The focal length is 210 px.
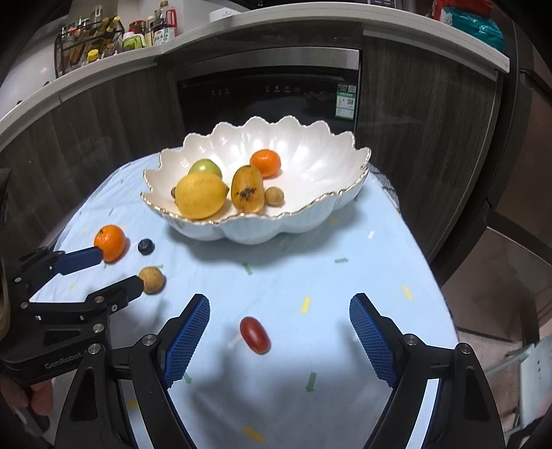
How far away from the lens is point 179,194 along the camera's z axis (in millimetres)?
210

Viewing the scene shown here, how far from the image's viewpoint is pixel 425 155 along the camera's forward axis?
380mm

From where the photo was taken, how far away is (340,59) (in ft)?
1.062

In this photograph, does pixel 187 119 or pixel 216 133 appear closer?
pixel 216 133

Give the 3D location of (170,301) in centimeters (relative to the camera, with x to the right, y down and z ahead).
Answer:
(-10.1, 5.9, 17.4)

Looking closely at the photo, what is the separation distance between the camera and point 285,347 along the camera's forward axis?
0.145 metres

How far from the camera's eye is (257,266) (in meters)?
0.201

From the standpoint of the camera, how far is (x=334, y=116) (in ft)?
1.413

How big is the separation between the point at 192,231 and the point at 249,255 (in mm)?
63

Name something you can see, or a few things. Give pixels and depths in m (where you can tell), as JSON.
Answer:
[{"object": "blueberry", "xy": [146, 246], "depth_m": 0.213}, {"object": "white scalloped bowl", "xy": [310, 221], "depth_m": 0.174}, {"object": "red grape", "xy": [254, 335], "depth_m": 0.141}, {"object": "small brown round fruit", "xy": [150, 280], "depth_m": 0.171}, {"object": "counter", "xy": [115, 61]}]

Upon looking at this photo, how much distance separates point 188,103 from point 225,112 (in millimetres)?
166

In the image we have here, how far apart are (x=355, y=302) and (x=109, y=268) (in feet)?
0.873

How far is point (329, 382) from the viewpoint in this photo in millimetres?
123

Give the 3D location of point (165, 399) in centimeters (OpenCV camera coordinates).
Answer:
(-3.4, 4.9, 4.4)

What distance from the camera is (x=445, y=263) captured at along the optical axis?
0.465 metres

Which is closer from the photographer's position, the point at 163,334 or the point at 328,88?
the point at 163,334

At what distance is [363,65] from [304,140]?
245mm

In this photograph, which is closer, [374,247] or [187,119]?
[374,247]
